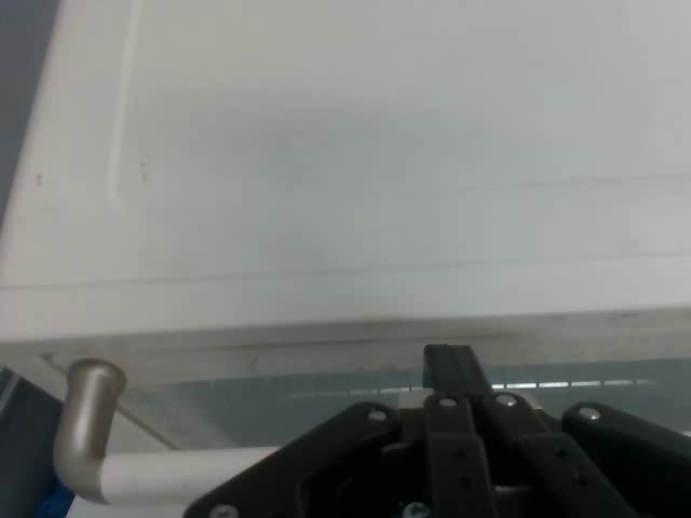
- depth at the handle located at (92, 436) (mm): 245
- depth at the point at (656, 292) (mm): 238
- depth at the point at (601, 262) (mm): 245
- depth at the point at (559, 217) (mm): 255
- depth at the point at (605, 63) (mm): 285
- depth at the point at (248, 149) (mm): 278
